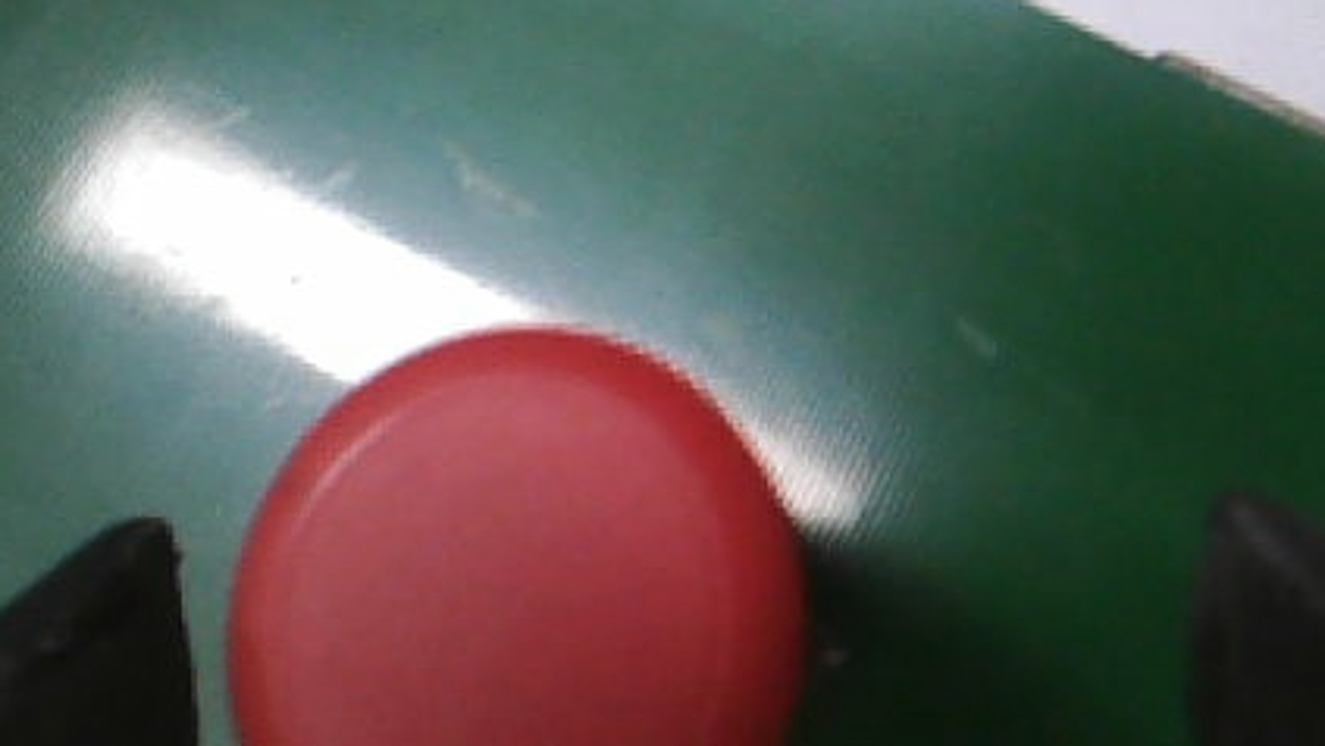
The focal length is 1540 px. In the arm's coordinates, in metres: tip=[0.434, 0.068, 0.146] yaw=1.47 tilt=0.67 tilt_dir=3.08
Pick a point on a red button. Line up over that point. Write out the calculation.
Red button: at (521, 634)
Where the gripper would land: (722, 629)
Error right in the image ≈ -0.013 m
Error up in the image ≈ 0.000 m
Image right, in the arm's axes = (cos(yaw), sin(yaw)) = (cos(1.47), sin(1.47)) = (0.101, 0.995)
Image up, in the arm's axes = (-sin(yaw), cos(yaw)) = (-0.995, 0.101)
Move = error right × image right + error up × image up = -0.013 × (0.101, 0.995) + 0.000 × (-0.995, 0.101) = (-0.001, -0.013) m
New position = tip + move = (0.434, 0.068) + (-0.001, -0.013) = (0.433, 0.055) m
Length of the move = √((-0.001)² + (-0.013)²) = 0.013 m
Lined up before the move (within 0.02 m)? 0.013 < 0.02, so yes
